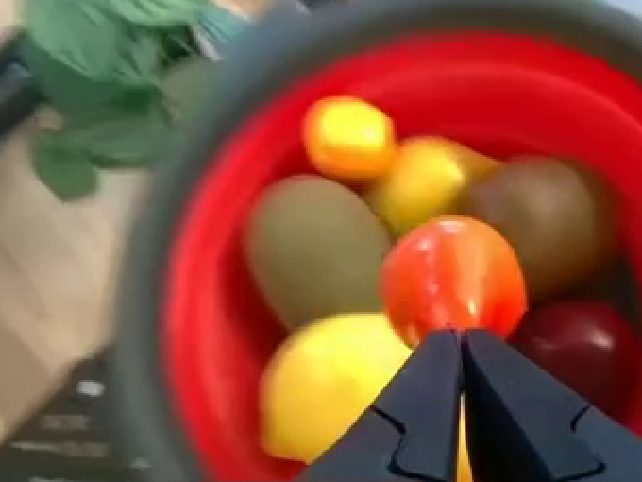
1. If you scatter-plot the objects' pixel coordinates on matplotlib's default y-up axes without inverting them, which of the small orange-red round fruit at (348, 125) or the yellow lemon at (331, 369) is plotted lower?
The small orange-red round fruit.
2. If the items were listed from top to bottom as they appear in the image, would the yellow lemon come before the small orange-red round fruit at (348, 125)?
No.
